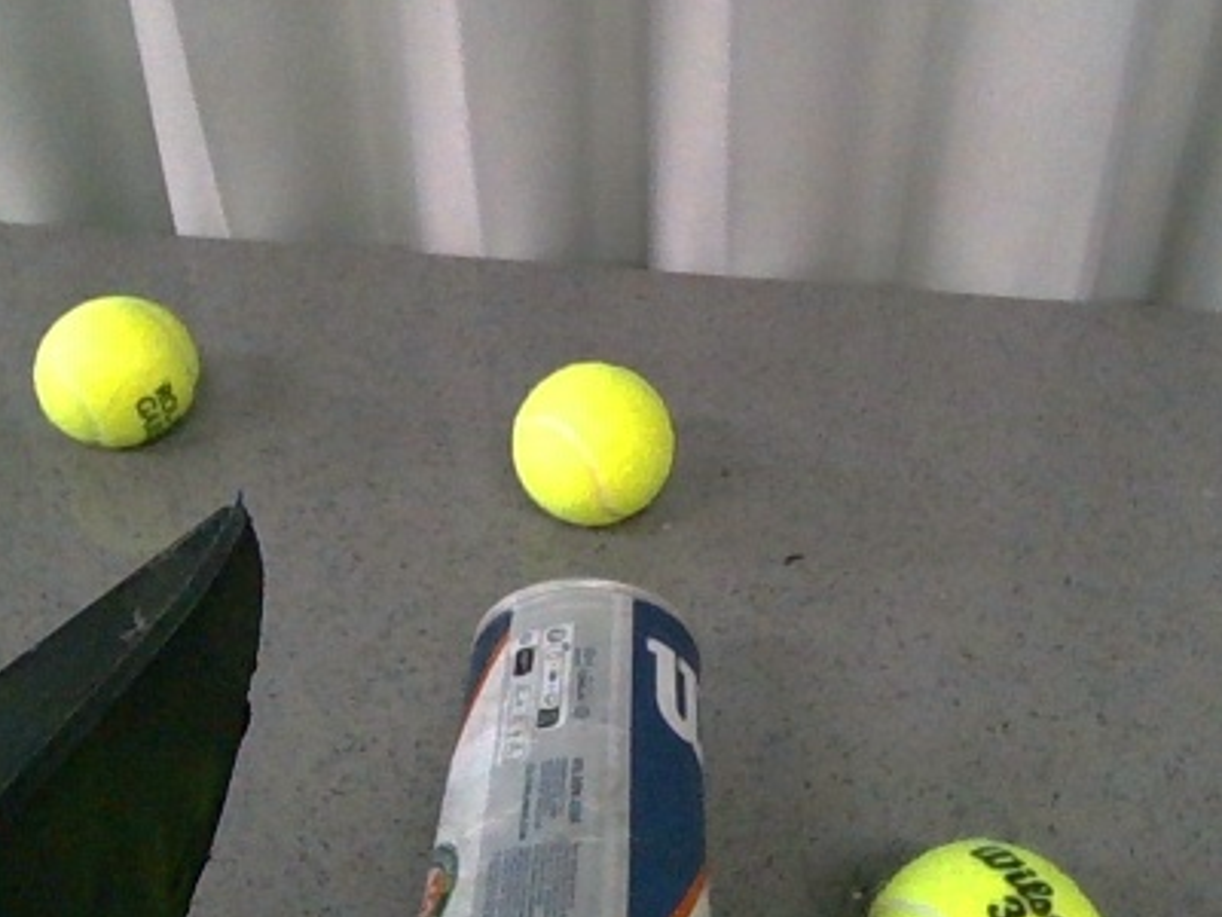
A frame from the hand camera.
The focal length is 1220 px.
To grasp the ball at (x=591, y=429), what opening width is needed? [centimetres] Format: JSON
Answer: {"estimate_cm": 6.9}
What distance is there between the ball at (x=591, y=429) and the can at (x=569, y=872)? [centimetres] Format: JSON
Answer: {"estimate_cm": 21.2}
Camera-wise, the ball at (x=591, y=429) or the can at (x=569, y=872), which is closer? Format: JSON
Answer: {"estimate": "can"}
